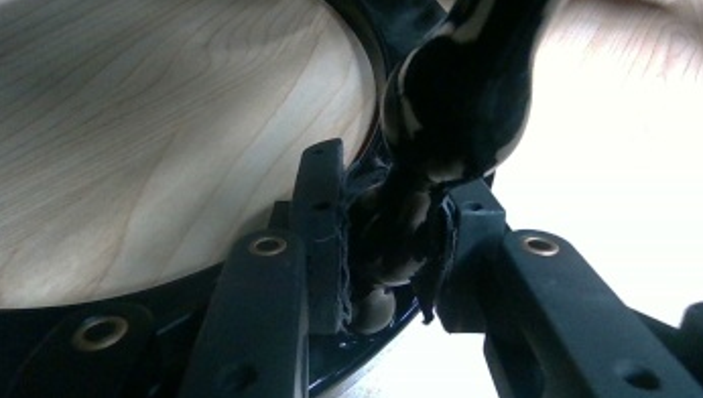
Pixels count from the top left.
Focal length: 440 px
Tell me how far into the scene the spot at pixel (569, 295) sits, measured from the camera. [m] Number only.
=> 0.064
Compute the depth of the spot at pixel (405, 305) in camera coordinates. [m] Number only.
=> 0.109
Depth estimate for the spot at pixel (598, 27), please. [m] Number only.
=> 0.234
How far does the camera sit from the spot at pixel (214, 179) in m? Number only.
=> 0.136
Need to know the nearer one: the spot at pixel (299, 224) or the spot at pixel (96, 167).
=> spot at pixel (299, 224)
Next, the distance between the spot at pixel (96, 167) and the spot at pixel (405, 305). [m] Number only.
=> 0.099
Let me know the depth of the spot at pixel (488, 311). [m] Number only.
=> 0.082
